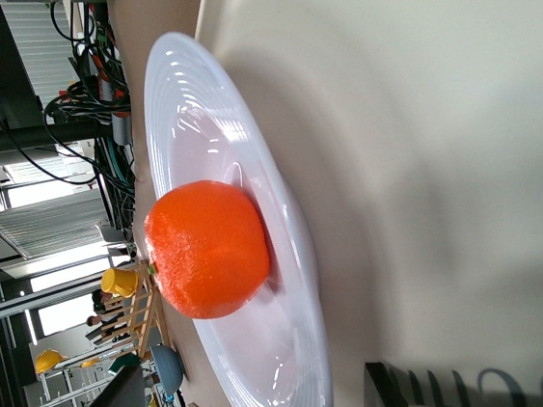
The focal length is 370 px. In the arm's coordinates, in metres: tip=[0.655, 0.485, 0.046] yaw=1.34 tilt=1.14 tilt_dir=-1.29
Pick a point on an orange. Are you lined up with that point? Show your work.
Orange: at (203, 227)
Going straight down, the gripper lands at: (330, 335)
Error right in the image ≈ -0.052 m
Error up in the image ≈ 0.045 m
Image right, in the arm's axes = (cos(yaw), sin(yaw)) = (cos(1.34), sin(1.34)) = (0.229, 0.973)
Image up, in the arm's axes = (-sin(yaw), cos(yaw)) = (-0.973, 0.229)
Move = error right × image right + error up × image up = -0.052 × (0.229, 0.973) + 0.045 × (-0.973, 0.229) = (-0.056, -0.040) m
Goal = tip + move = (0.655, 0.485) + (-0.056, -0.040) = (0.599, 0.445) m
Distance to move = √((-0.056)² + (-0.040)²) = 0.069 m
Lined up (within 0.02 m)? 0.069 ≥ 0.02, so no
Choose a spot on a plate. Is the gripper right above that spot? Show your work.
Plate: at (265, 349)
Going straight down, the gripper lands at: (330, 335)
Error right in the image ≈ -0.038 m
Error up in the image ≈ -0.041 m
Image right, in the arm's axes = (cos(yaw), sin(yaw)) = (cos(1.34), sin(1.34)) = (0.229, 0.973)
Image up, in the arm's axes = (-sin(yaw), cos(yaw)) = (-0.973, 0.229)
Move = error right × image right + error up × image up = -0.038 × (0.229, 0.973) + (-0.041) × (-0.973, 0.229) = (0.031, -0.046) m
Goal = tip + move = (0.655, 0.485) + (0.031, -0.046) = (0.686, 0.439) m
Distance to move = √(0.031² + (-0.046)²) = 0.055 m
Lined up (within 0.02 m)? 0.055 ≥ 0.02, so no
